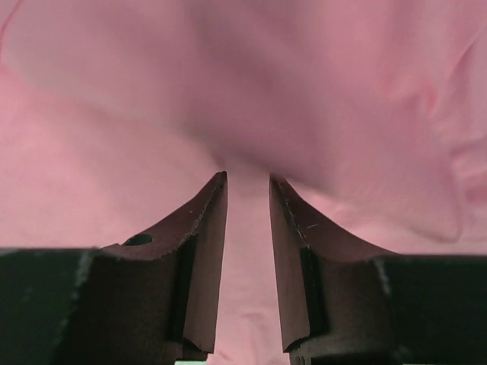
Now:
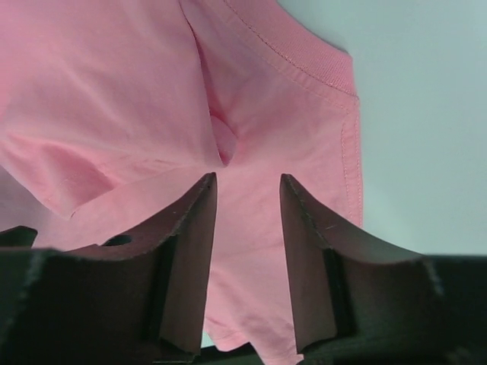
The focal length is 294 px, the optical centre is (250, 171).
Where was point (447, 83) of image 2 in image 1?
out of view
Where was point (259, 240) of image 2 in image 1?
hidden
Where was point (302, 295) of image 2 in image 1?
on the gripper
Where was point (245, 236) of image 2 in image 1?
hidden
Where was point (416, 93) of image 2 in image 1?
out of view
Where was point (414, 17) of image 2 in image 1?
out of view
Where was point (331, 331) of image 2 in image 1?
on the gripper
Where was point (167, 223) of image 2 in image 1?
on the gripper
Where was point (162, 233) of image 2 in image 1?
on the gripper
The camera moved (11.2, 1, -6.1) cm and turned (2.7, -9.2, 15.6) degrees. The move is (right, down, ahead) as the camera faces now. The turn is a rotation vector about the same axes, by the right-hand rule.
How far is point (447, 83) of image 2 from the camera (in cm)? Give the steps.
Match in image 1: out of view, so can't triangulate
Depth ≈ 17.6 cm
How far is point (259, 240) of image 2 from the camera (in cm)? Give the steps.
Match in image 1: hidden, so can't triangulate
Depth ≈ 24.9 cm
